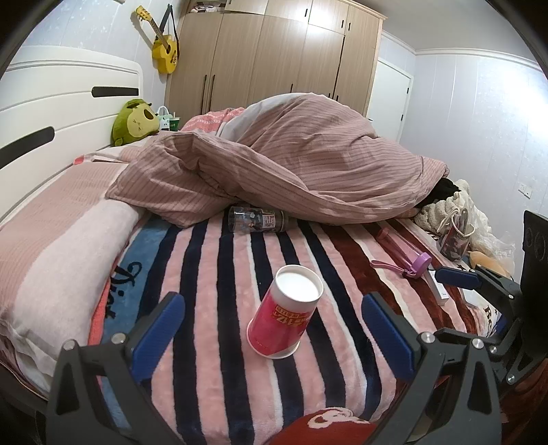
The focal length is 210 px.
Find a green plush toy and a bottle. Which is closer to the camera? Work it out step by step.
Green plush toy: pixel (136, 121), depth ≈ 79.8 cm
Bottle: pixel (248, 220), depth ≈ 49.4 cm
Comparison: 49.4 < 79.8
Closer to the camera: bottle
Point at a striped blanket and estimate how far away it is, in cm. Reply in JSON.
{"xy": [215, 391], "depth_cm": 20.2}
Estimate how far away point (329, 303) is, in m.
0.357
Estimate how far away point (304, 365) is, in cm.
25.4
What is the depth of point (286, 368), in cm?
24.7
